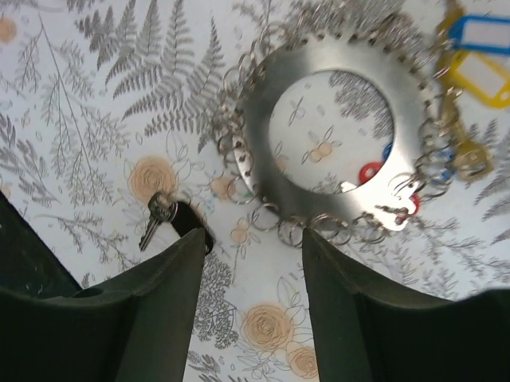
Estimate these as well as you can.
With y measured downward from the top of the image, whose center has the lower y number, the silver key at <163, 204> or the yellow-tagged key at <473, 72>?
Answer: The yellow-tagged key.
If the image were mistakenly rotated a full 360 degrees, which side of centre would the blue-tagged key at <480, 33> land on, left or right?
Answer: Right.
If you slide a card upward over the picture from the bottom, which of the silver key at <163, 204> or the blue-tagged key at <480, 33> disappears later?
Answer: The blue-tagged key.
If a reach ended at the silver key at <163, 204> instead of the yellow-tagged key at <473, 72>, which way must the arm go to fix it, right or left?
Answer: Right.
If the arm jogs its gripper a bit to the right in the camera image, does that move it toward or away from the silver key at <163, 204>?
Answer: Away from.
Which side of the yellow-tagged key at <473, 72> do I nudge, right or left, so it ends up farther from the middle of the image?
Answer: Left.
